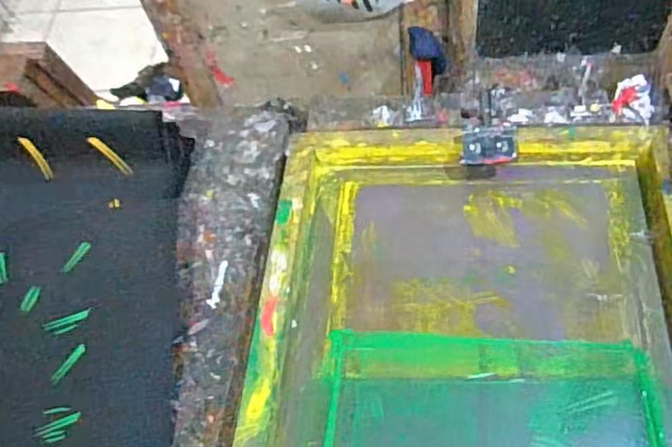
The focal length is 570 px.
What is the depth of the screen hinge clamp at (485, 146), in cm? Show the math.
Edge pixels: (461, 147), (517, 147)
Physical size ≈ 6.5 cm
Size in the image = 517 − 461 = 56 px
Depth = focal length × physical size ÷ size in the image = 570 × 6.5 ÷ 56 = 66.2 cm
